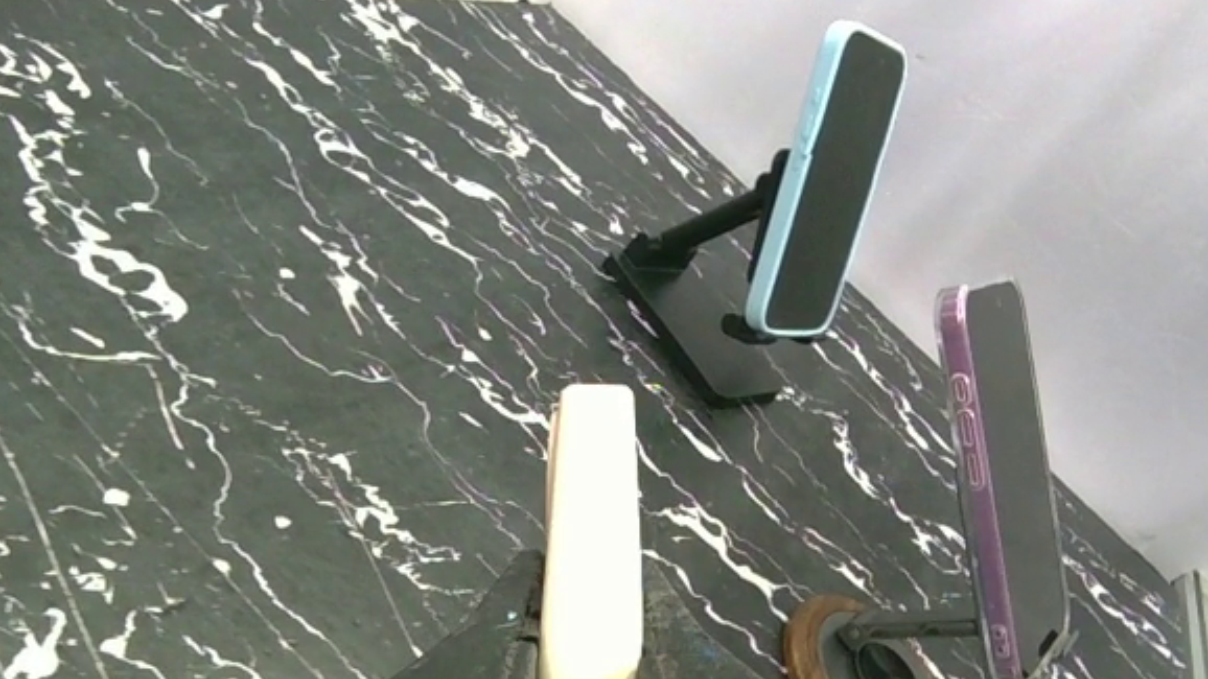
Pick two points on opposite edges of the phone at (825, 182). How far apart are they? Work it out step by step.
Real size ≈ 15.0 cm
Edges: (779, 335), (871, 31)
Size in the image = √((871 − 779)² + (335 − 31)²) = 318 px
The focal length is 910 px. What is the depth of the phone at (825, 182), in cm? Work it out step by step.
Depth = focal length × real size ÷ size in the image = 910 × 15.0 ÷ 318 = 42.9 cm
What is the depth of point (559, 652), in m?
0.103
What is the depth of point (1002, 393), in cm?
33.2
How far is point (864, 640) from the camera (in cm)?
39.5
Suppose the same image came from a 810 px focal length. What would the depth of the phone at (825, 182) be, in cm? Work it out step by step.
Depth = focal length × real size ÷ size in the image = 810 × 15.0 ÷ 318 = 38.2 cm
